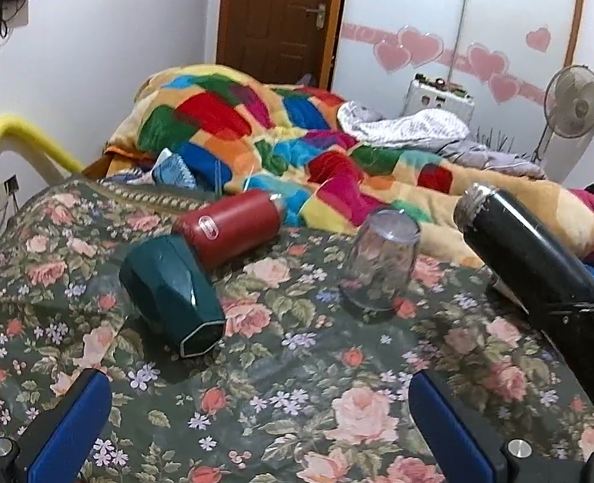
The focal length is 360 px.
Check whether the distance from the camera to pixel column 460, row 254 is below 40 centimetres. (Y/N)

N

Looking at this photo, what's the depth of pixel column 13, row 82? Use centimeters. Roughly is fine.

Roughly 88 centimetres

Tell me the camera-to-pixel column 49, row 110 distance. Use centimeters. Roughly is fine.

Roughly 112 centimetres

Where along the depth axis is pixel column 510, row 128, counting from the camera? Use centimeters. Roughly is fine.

Roughly 193 centimetres

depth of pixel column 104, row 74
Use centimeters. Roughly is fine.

Roughly 143 centimetres

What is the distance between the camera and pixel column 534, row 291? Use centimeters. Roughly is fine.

Roughly 23 centimetres

